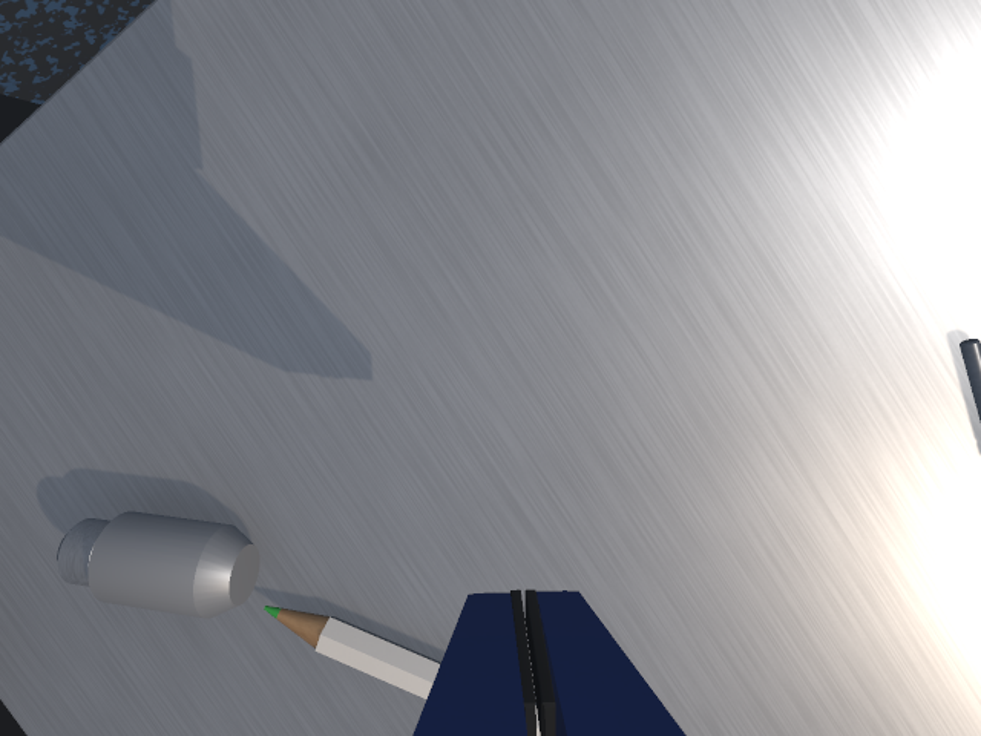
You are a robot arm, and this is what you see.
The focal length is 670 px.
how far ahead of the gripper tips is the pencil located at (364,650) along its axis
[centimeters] I'd say 5.3 centimeters.
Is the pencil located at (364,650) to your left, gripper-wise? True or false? True.
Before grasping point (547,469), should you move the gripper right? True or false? True.
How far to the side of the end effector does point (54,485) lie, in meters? About 0.130 meters to the left.
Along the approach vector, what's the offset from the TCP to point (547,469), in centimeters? Approximately 5.4 centimeters.
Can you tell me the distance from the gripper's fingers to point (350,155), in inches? About 4.4 inches straight-line.
